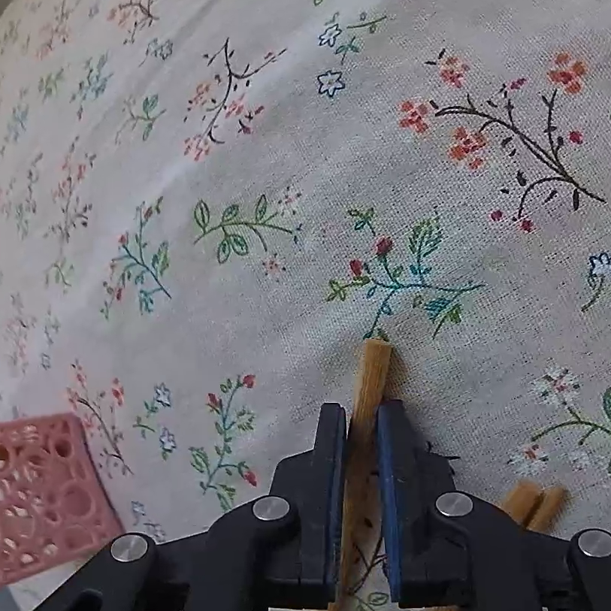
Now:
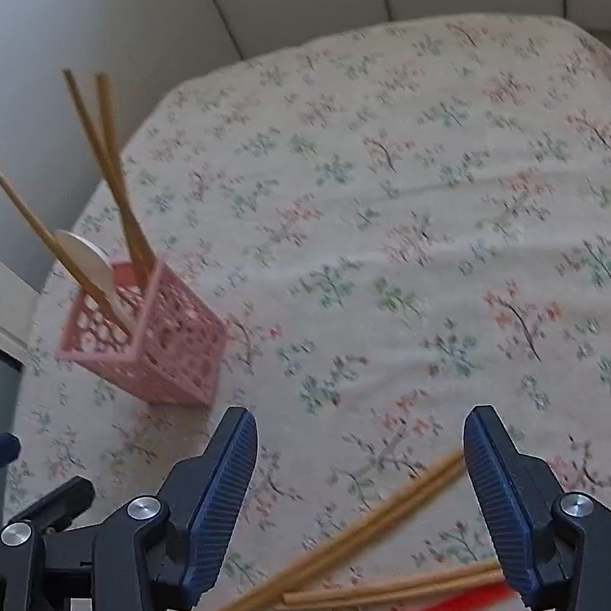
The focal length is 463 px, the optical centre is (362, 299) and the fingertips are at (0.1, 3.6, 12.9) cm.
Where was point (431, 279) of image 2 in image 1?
[278, 149]
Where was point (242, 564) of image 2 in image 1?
out of view
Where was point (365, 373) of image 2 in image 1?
[262, 408]
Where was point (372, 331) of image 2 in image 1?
[232, 315]
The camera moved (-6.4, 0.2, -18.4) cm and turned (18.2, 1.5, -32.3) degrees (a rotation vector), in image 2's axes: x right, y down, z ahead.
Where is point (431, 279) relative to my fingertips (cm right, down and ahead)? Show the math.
In image 1: (278, 149)
Lens distortion: small
With the camera's turn undone = (278, 149) rotated by (-18.2, -1.5, 32.3) degrees = (320, 270)
Disparity in x = 320 - 431 = -111 px
Pixels from centre = 320 - 362 = -42 px
Depth = (focal length * move right - pixels from centre * move ahead) / disparity = (463 * (-6.4) - (-42) * (-18.4)) / (-111) = (-2963.2 - 772.8) / (-111) = -3736 / (-111) = 33.7 cm
Right of the camera = (x - centre x) * depth / focal length = (431 - 362) * 33.7 / 463 = 5.0 cm
Down from the camera = (y - centre y) * depth / focal length = (279 - 299) * 33.7 / 463 = -1.5 cm
From the fingertips = (right, down, depth) - fingertips = (5.0, -1.5, 33.7) - (0.1, 3.6, 12.9) = (4.9, -5.1, 20.8) cm
Would closing now pinch that exact spot? no
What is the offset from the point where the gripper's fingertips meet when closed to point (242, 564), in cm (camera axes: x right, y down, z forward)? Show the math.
In image 1: out of view, so can't triangulate
Estimated depth: about 26.5 cm
Right of the camera: about -8.0 cm
Down from the camera: about 17.6 cm
From the fingertips = (right, down, depth) - fingertips = (-8.0, 17.6, 26.5) - (0.1, 3.6, 12.9) = (-8.1, 14.0, 13.6) cm
Would closing now pinch that exact spot? no
